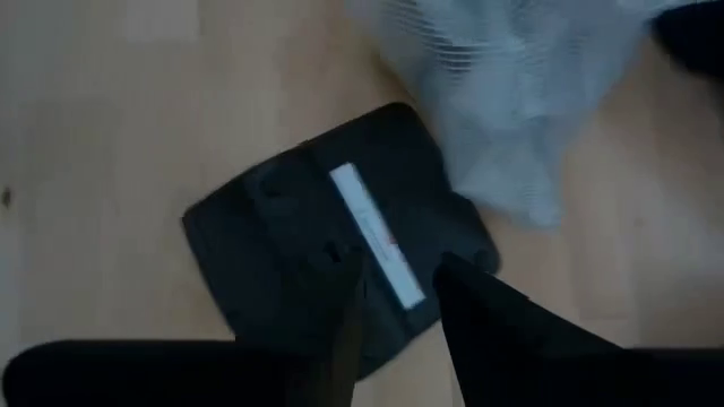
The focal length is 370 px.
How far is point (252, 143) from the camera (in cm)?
20.6
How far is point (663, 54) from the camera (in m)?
0.26
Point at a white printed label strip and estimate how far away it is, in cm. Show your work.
Position in the image: (345, 175)
Edges: (339, 166), (416, 305)
Size in the image = √((416 − 339)² + (305 − 166)²) = 159 px
Real size ≈ 7.7 cm
Distance from the camera = focal length × real size / size in the image = 370 × 7.7 / 159 = 17.9 cm
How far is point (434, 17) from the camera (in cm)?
15.8
